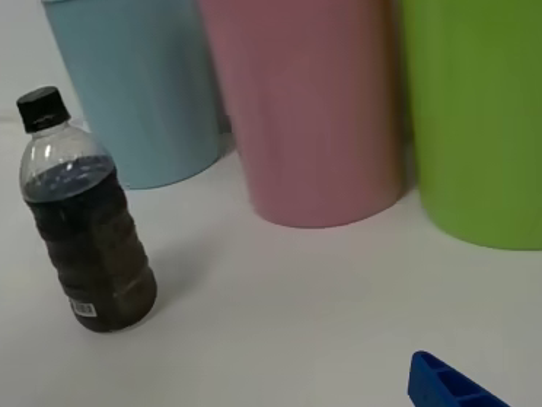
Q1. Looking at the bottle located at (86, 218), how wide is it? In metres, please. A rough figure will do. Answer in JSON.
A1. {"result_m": 0.07}

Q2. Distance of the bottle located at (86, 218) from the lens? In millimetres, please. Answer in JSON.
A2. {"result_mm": 392}

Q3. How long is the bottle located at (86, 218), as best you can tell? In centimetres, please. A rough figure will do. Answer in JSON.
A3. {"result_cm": 18}

